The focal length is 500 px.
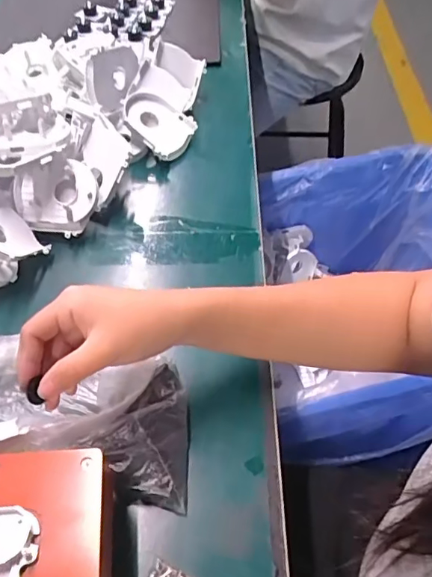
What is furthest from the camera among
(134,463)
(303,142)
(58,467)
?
(303,142)

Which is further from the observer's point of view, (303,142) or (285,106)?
(303,142)

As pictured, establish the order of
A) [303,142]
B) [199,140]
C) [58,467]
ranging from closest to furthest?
[58,467]
[199,140]
[303,142]

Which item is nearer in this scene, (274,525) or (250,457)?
(274,525)

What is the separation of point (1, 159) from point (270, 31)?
754 mm

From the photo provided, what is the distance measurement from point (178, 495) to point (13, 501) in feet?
0.38

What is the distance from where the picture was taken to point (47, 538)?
26.9 centimetres

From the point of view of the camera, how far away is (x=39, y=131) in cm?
49.4

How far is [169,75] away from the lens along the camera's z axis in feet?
2.08

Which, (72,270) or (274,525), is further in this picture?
(72,270)

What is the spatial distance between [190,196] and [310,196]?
0.33m

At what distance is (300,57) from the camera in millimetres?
1102

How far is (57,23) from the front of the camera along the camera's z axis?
1062 millimetres

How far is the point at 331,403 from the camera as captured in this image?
0.58 m

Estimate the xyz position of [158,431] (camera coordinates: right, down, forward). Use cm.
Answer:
(-4.3, 10.7, 35.9)

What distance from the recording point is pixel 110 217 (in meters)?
0.55

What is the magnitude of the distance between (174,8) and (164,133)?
326 mm

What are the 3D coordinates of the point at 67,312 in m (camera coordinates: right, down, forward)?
(-0.098, 0.016, 0.321)

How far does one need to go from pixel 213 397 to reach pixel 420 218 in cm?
59.9

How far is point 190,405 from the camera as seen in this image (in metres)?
0.41

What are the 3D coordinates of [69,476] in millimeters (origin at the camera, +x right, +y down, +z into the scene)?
(-92, 117, 293)

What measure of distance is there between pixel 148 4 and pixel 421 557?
0.81 meters

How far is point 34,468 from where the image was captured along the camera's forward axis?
0.29m
